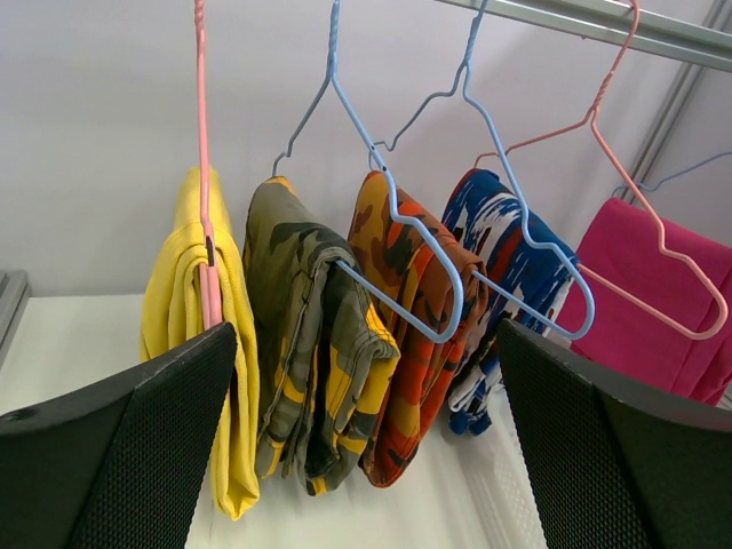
Give me the depth of pixel (331, 146). In inches, please. Number only.
27.6
Give me the depth of pixel (45, 106). In inches, please. Number only.
21.7
Give me the depth of pixel (132, 507). In inches, please. Number only.
3.3
Give me the depth of pixel (523, 411). In inches, please. Number only.
4.9
Give me the depth of pixel (58, 193). In inches, please. Number only.
24.2
Give me the depth of pixel (647, 453). In inches, please. Number only.
2.7
How far off is pixel (534, 455) from whoever took this picture in inches? Number only.
4.6
How far is pixel (647, 453) from pixel (132, 507) in inches? Number only.
3.6
